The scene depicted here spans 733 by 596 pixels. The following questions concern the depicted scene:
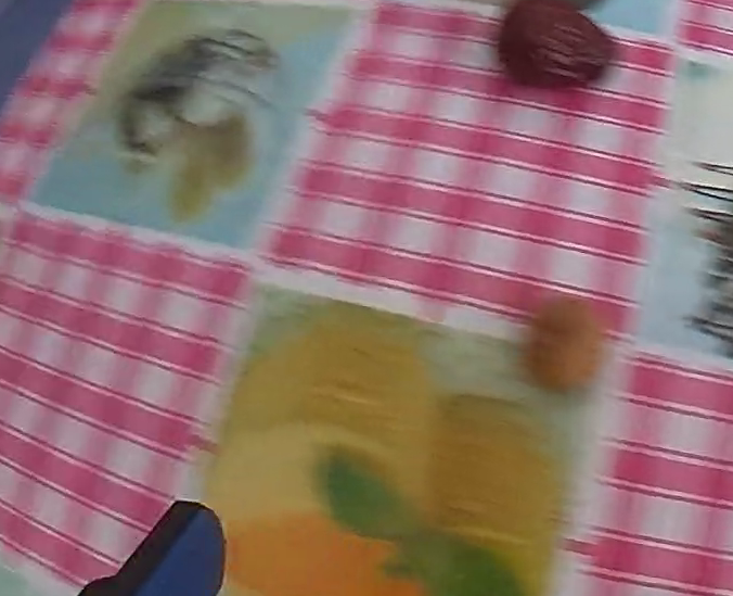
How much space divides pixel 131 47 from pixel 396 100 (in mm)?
137

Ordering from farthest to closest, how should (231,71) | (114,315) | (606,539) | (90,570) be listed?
(231,71) > (114,315) > (90,570) > (606,539)

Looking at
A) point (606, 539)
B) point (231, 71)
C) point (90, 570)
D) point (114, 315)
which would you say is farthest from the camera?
point (231, 71)

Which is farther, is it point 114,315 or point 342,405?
point 114,315

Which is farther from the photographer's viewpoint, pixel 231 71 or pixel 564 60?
pixel 231 71

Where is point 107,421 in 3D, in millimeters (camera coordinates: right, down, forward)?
(-90, 41, 215)

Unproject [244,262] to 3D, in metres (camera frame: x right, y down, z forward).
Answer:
(-0.042, -0.012, 0.227)

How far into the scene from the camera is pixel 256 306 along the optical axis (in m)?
0.220

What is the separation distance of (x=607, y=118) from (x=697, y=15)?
0.229 feet

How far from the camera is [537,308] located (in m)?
0.184

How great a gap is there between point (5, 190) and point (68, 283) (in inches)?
2.73

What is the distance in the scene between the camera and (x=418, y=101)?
238mm

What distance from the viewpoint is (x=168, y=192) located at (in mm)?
245

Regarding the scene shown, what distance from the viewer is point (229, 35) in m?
0.271

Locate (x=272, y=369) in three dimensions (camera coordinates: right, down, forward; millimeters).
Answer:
(-30, 22, 210)

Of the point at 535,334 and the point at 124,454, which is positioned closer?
the point at 535,334

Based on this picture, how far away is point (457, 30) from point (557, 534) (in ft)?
0.620

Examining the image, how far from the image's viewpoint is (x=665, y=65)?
0.223 m

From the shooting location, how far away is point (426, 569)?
17.9 cm

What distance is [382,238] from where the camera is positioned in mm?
221

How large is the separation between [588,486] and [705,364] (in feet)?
0.175

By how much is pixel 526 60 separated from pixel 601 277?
79 millimetres

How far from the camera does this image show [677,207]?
0.205 meters
